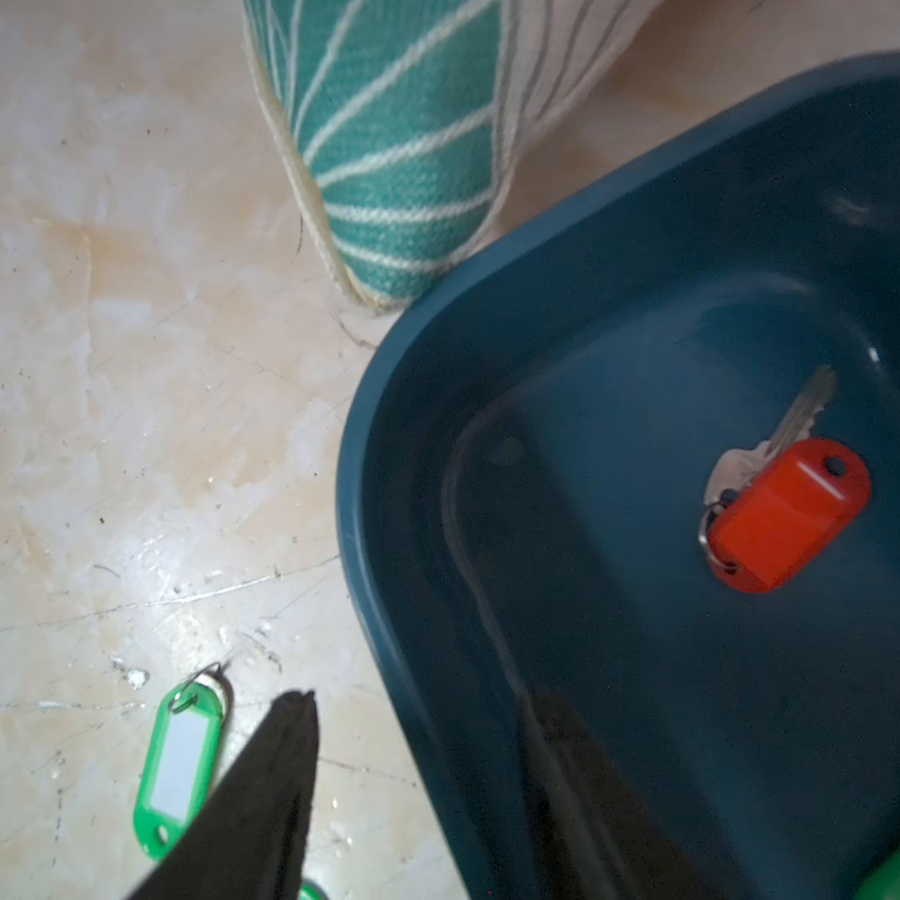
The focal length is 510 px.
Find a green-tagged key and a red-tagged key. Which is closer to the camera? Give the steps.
Green-tagged key: at (190, 714), depth ≈ 16.1 cm
Red-tagged key: at (809, 492), depth ≈ 14.0 cm
Depths: 14.0 < 16.1
Closer: red-tagged key
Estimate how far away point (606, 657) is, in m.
0.148
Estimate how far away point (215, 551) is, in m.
0.172
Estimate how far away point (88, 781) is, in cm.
16.4
